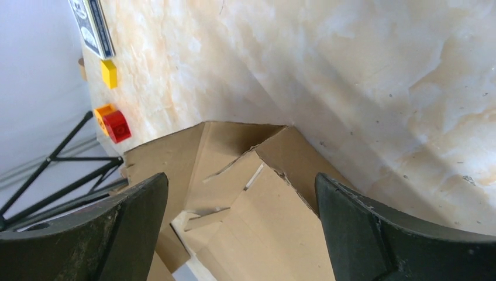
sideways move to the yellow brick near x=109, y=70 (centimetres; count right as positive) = -21.6
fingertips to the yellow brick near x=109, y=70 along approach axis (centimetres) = 26.3
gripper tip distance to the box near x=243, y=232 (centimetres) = 22.5
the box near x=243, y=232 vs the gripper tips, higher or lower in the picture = lower
